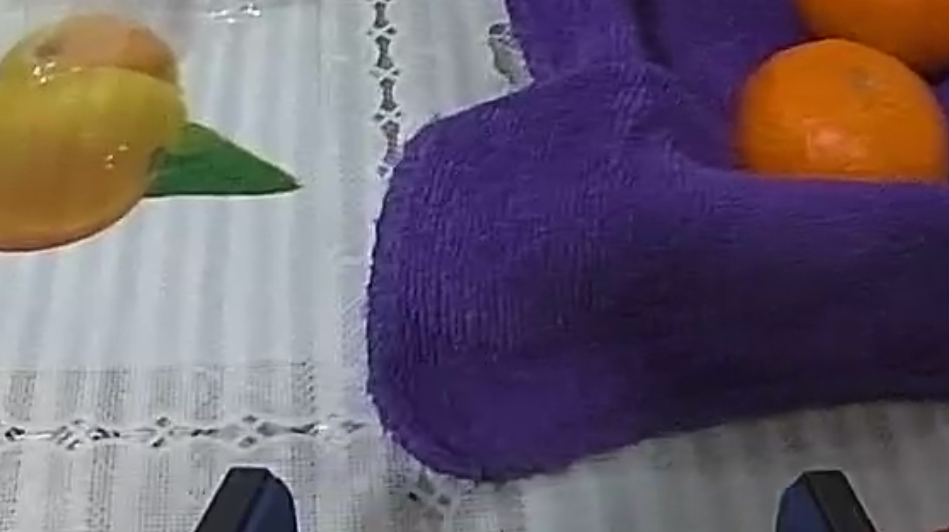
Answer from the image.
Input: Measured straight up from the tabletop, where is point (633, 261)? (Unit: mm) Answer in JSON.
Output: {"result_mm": 30}
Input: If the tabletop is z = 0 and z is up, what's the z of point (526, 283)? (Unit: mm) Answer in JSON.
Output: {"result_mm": 27}
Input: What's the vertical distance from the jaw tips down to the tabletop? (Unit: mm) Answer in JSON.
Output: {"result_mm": 19}
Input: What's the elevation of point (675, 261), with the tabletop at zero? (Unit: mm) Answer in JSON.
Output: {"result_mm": 30}
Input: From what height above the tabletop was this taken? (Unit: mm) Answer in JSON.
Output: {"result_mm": 139}
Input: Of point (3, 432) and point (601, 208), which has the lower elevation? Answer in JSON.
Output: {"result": "point (3, 432)"}
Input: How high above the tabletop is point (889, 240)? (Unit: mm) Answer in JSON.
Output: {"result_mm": 32}
